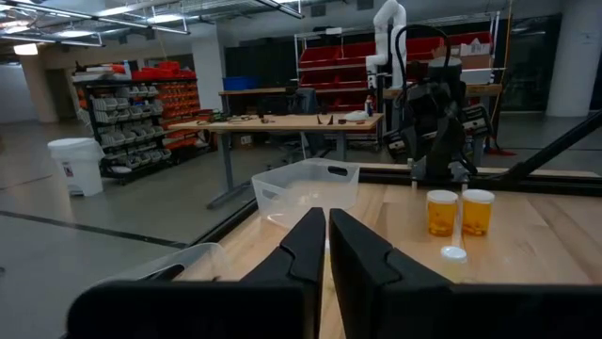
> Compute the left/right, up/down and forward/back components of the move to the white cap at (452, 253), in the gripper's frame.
21.2 cm right, 21.2 cm down and 28.7 cm forward
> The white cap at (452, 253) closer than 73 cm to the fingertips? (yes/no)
Yes
